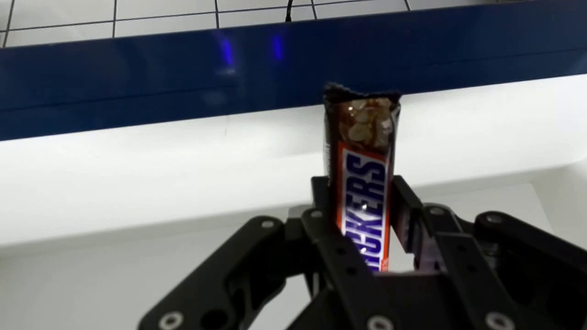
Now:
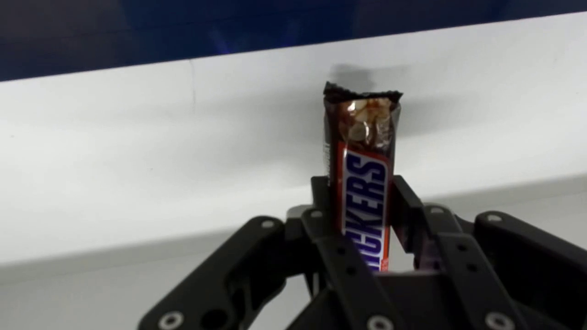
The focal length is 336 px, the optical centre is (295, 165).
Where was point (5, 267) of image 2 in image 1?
[48, 240]
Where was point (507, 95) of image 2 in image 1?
[442, 127]
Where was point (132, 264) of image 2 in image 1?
[150, 238]
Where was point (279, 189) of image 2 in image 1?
[275, 185]
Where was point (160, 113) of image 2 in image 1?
[197, 143]
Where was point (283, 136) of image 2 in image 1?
[281, 153]
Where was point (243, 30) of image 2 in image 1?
[257, 95]
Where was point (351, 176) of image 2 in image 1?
moved
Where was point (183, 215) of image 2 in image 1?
[199, 202]
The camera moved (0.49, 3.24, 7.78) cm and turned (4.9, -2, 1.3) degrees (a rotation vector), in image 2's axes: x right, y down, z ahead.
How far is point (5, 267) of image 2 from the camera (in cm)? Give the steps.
Match in image 1: (48, 240)
Lens distortion: small
Without the rotation = (48, 240) rotated by (-4.9, 2, -1.3) degrees = (62, 274)
Shift in x = 62 - 5 = 57 px
Pixels from centre = 62 - 295 = -233 px
Depth = (focal length × move right - pixels from centre × move ahead) / shift = (336 × 0.49 - (-233) × 7.78) / 57 = (164.64 - (-1812.74)) / 57 = 1977.38 / 57 = 34.7 cm
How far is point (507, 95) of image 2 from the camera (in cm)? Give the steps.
Match in image 1: (442, 127)
Lens distortion: small
Without the rotation = (442, 127) rotated by (-4.9, 2, -1.3) degrees = (455, 152)
Shift in y = 152 - 95 = 57 px
Pixels from centre = 152 - 165 = -13 px
Depth = (focal length × move down - pixels from centre × move ahead) / shift = (336 × 3.24 - (-13) × 7.78) / 57 = (1088.64 - (-101.14)) / 57 = 1189.78 / 57 = 20.9 cm
